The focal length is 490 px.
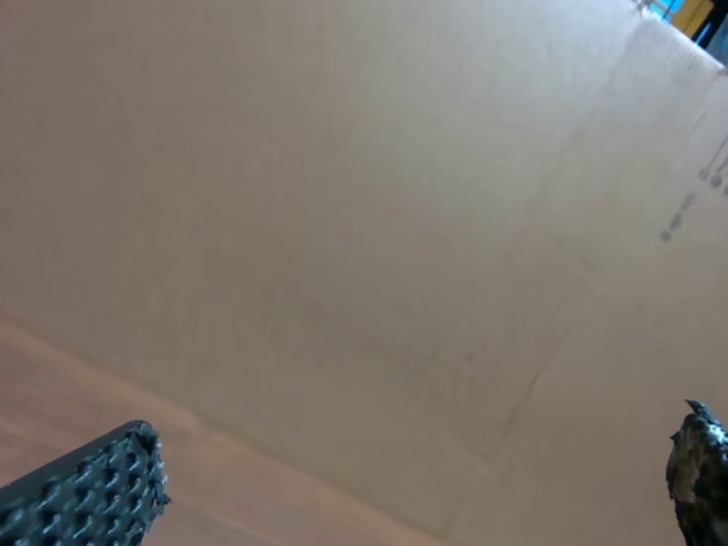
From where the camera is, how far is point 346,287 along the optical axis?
63.8 cm

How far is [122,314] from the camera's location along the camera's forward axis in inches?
24.54

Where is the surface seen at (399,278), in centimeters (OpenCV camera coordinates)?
(4.7, 0.7, 64.1)

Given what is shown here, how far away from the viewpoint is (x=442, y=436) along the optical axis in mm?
664

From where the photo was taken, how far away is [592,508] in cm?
68.8

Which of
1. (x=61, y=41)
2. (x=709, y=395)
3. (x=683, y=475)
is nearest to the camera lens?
(x=683, y=475)

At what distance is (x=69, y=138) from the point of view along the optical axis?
0.601 meters

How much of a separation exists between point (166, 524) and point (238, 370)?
0.721 ft

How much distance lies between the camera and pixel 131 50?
1.955ft

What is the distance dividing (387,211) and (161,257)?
283 mm

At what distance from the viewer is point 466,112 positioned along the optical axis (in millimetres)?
626

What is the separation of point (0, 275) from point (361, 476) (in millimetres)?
508

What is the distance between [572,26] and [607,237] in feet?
0.926

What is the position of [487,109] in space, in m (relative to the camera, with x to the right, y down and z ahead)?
(0.160, -0.211, 0.627)

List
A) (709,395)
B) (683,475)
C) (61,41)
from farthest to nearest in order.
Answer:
(709,395) > (61,41) > (683,475)

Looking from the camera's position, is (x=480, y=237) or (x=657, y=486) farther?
(x=657, y=486)

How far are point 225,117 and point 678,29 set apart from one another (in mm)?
613

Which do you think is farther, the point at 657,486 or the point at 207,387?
the point at 657,486

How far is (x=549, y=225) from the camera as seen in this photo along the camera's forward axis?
0.646 metres

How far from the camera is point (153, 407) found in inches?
23.55

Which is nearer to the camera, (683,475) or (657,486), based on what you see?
(683,475)

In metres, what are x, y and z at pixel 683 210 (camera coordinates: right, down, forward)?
(0.448, -0.089, 0.655)

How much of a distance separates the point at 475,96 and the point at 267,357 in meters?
0.427
